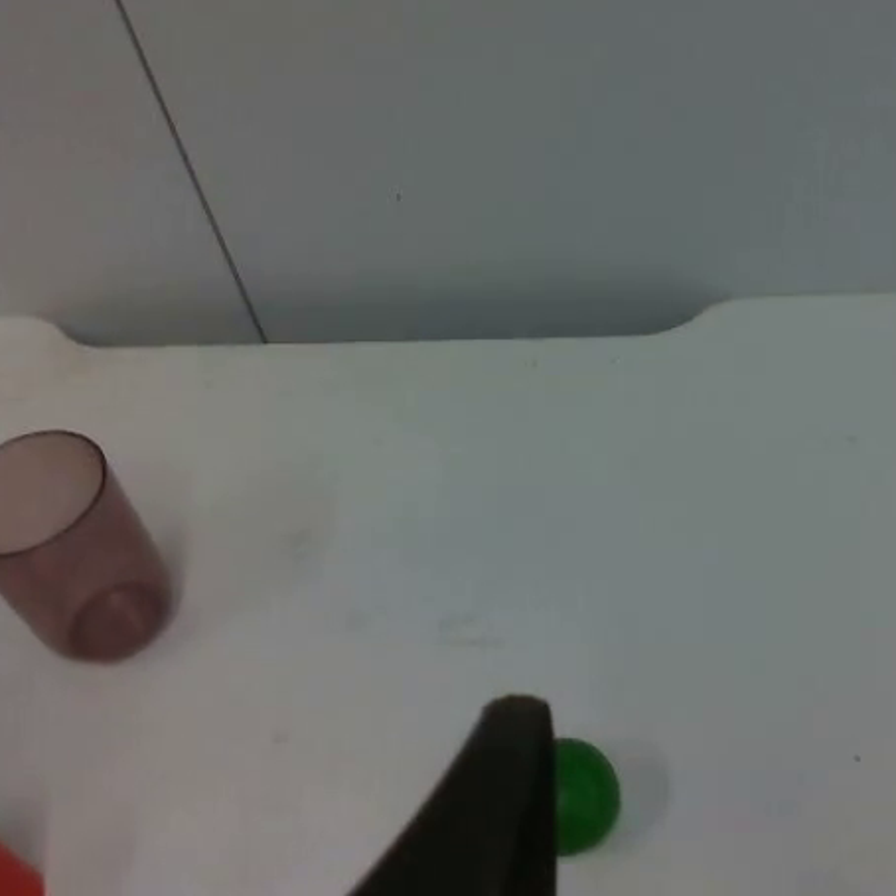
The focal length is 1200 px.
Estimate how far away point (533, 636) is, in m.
0.563
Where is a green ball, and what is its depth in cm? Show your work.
Pixel: (583, 796)
Endpoints: (588, 743), (588, 849)
Size in pixels = 849 - 743 = 106 px
Actual size: about 4.0 cm
Depth = focal length * actual size / size in pixels = 1200 * 4.0 / 106 = 45.3 cm
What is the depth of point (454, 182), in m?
0.654
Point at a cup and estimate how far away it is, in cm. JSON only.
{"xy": [68, 547], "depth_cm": 50.9}
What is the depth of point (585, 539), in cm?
59.9
